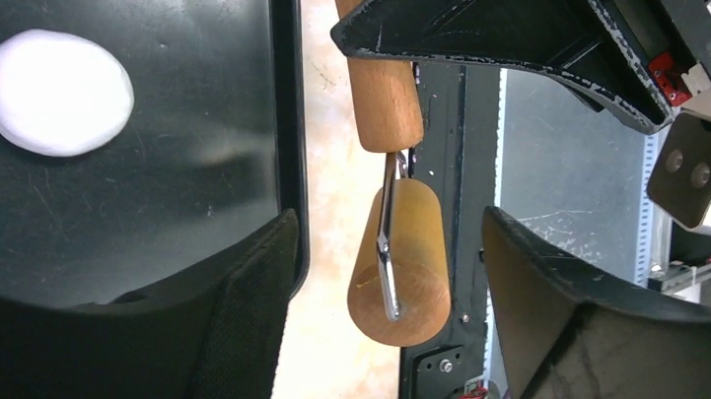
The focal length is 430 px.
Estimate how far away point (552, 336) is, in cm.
8.6
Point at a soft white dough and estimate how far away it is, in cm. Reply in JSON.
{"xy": [55, 88], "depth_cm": 23.2}
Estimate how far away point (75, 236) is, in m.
0.272
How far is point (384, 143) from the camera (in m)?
0.178
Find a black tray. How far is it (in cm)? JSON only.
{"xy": [91, 224], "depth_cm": 27.6}
